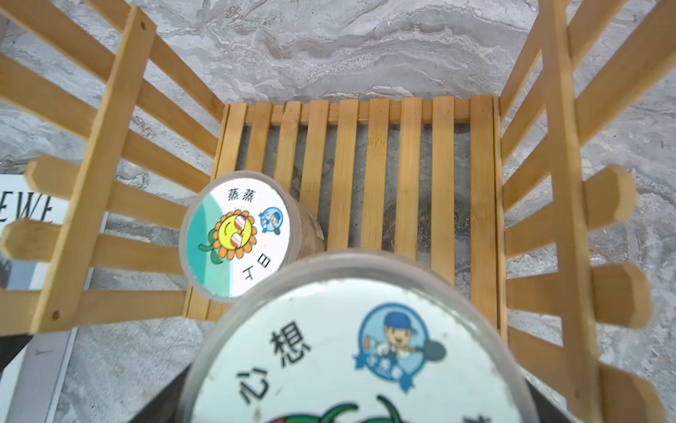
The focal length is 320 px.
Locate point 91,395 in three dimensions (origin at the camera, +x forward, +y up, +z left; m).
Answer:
(0.336, -0.172, 0.247)

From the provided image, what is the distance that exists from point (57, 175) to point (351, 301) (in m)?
0.210

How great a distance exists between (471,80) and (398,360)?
31.6cm

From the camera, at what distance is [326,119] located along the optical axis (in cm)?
32.2

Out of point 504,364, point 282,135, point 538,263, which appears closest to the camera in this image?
point 504,364

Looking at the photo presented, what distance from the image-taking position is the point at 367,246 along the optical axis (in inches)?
10.96

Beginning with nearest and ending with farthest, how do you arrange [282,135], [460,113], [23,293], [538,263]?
[23,293] → [538,263] → [460,113] → [282,135]

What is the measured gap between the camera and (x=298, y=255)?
219 millimetres

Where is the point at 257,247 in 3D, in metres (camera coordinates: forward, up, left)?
(0.211, -0.022, 0.052)

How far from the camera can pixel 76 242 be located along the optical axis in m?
0.204

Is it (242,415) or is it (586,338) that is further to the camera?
(586,338)

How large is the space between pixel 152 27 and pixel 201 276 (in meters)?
0.185

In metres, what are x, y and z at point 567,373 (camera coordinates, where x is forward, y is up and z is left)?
(0.140, -0.068, -0.104)

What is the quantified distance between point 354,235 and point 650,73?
228mm

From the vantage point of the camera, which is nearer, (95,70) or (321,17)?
(95,70)

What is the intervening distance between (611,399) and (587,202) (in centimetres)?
7.3

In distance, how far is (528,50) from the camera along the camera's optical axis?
21.3cm

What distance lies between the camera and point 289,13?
1.295 ft

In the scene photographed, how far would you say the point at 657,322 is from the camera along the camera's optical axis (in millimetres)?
239

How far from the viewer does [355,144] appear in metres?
0.309

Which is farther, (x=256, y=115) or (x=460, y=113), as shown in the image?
(x=256, y=115)

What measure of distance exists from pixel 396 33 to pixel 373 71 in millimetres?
52

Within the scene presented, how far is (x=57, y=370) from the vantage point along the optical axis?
0.345m
